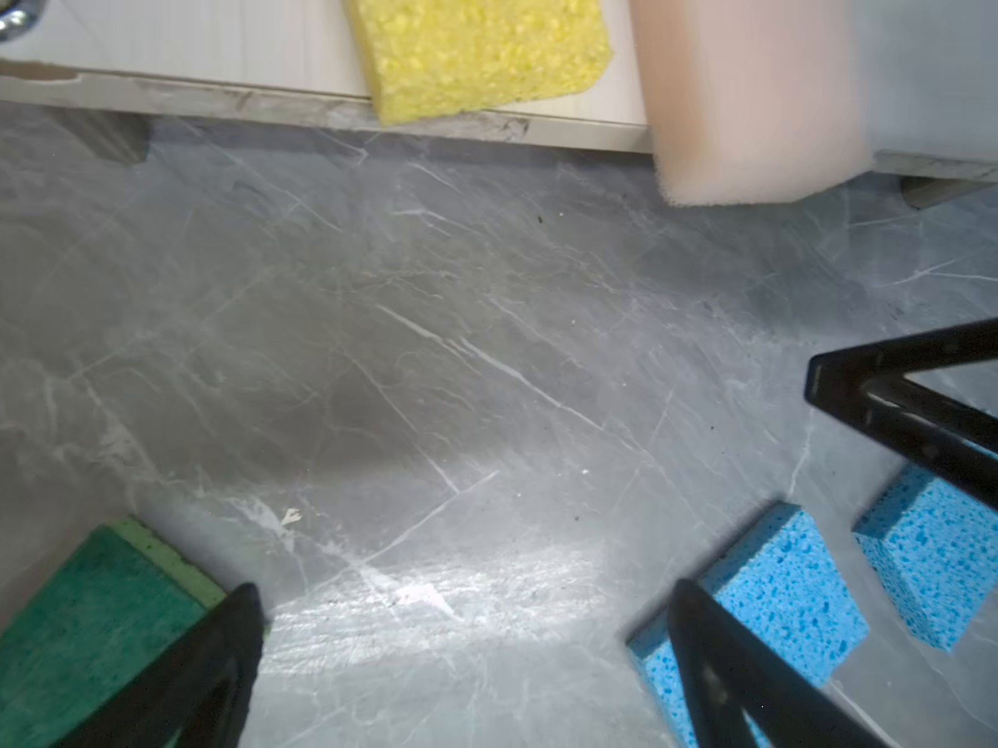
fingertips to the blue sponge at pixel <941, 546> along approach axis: 10.8 cm
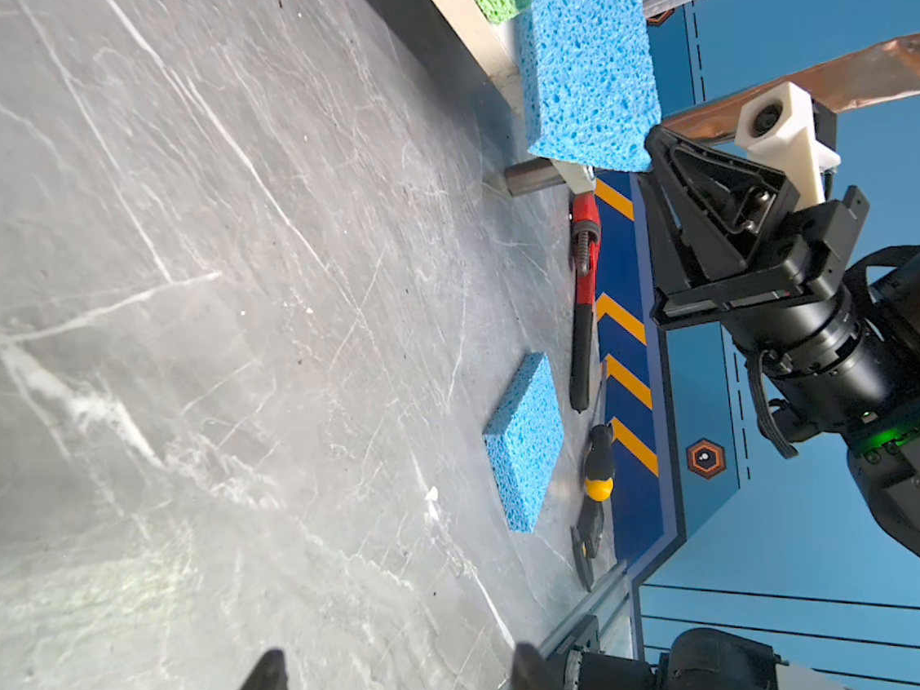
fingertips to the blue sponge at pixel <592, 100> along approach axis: 24.7 cm
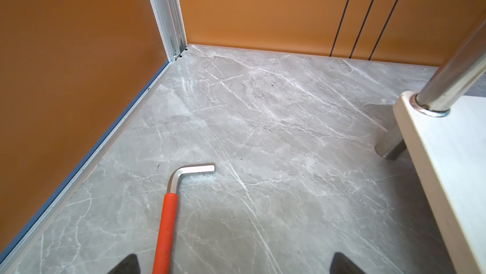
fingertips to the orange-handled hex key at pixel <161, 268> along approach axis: 4.1 cm
